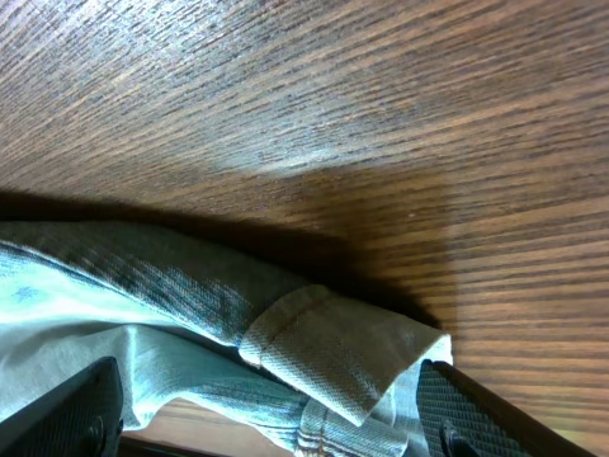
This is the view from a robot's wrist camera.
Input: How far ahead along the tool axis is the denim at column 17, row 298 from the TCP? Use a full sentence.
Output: Only counting the approach direction, the denim at column 17, row 298 is forward of the fingertip plane by 6.3 cm.
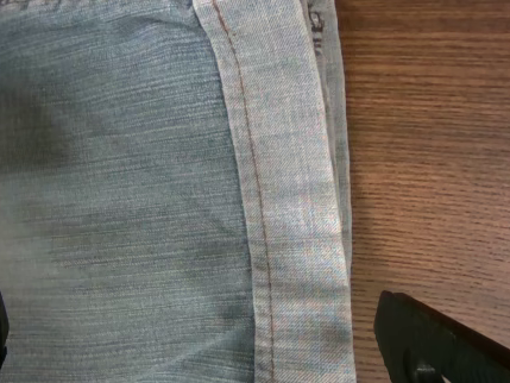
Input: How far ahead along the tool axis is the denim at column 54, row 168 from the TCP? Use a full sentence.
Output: Only counting the approach direction, the denim at column 54, row 168 is forward of the fingertip plane by 8.5 cm.
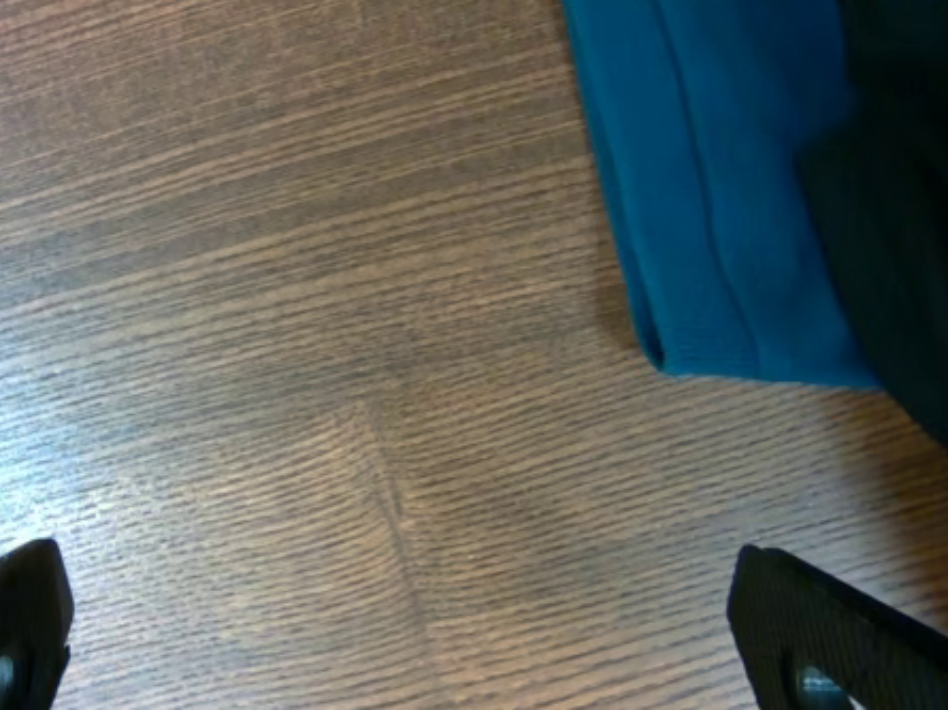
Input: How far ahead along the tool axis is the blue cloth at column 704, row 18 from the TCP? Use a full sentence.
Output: Only counting the approach direction, the blue cloth at column 704, row 18 is forward of the fingertip plane by 10.1 cm.
